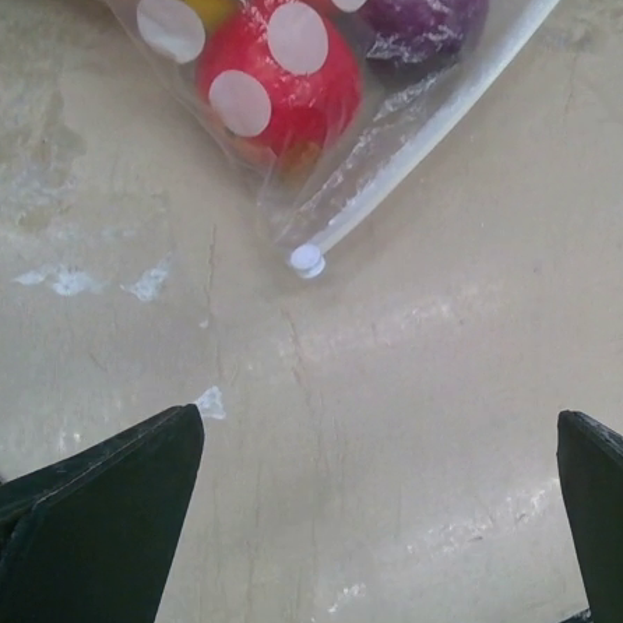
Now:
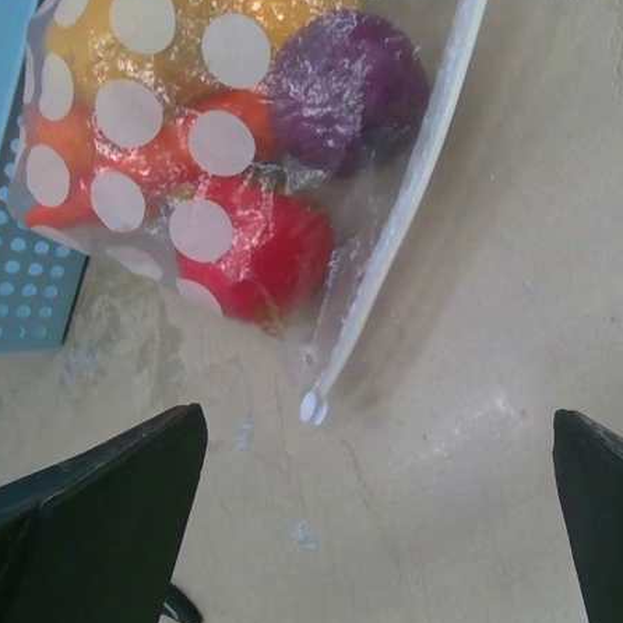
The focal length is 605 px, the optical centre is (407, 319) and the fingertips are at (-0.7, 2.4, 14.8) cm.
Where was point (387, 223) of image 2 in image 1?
[424, 127]
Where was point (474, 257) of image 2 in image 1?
[446, 190]
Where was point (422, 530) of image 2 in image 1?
[353, 410]
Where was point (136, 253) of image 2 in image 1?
[188, 18]
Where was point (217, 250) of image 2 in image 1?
[304, 65]
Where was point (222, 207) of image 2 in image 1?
[326, 30]
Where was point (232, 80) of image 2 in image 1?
out of view
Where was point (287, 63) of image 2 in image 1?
out of view
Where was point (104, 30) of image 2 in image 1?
out of view
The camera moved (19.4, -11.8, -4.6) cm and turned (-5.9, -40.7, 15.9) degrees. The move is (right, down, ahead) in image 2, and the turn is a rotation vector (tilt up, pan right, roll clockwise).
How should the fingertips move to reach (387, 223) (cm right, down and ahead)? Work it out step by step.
Match in image 1: (424, 127)
Lens distortion: small
Corrected for the turn = (424, 127) rotated by (5.9, 40.7, -15.9) degrees = (866, -89)
Disparity in x = 866 − 387 = 479 px
Pixels from centre = 866 − 407 = 459 px
Depth = (focal length × move right − pixels from centre × move ahead) / disparity = (605 × 19.4 − 459 × (-4.6)) / 479 = (11737 − (-2111.4)) / 479 = 13848.4 / 479 = 28.9 cm
Right of the camera = (x − centre x) × depth / focal length = (387 − 407) × 28.9 / 605 = -1.0 cm
Down from the camera = (y − centre y) × depth / focal length = (223 − 319) × 28.9 / 605 = -4.6 cm
Offset = (right, down, depth) − fingertips = (-1.0, -4.6, 28.9) − (-0.7, 2.4, 14.8) = (-0.3, -7.0, 14.1) cm
Is that point where the fingertips would close? no
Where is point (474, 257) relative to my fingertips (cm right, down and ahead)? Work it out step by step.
Match in image 1: (446, 190)
Lens distortion: small
Corrected for the turn = (446, 190) rotated by (5.9, 40.7, -15.9) degrees = (929, -25)
Disparity in x = 929 − 474 = 455 px
Pixels from centre = 929 − 407 = 522 px
Depth = (focal length × move right − pixels from centre × move ahead) / disparity = (605 × 19.4 − 522 × (-4.6)) / 455 = (11737 − (-2401.2)) / 455 = 14138.2 / 455 = 31.1 cm
Right of the camera = (x − centre x) × depth / focal length = (474 − 407) × 31.1 / 605 = 3.4 cm
Down from the camera = (y − centre y) × depth / focal length = (257 − 319) × 31.1 / 605 = -3.2 cm
Offset = (right, down, depth) − fingertips = (3.4, -3.2, 31.1) − (-0.7, 2.4, 14.8) = (4.1, -5.6, 16.3) cm
Is that point where the fingertips would close? no
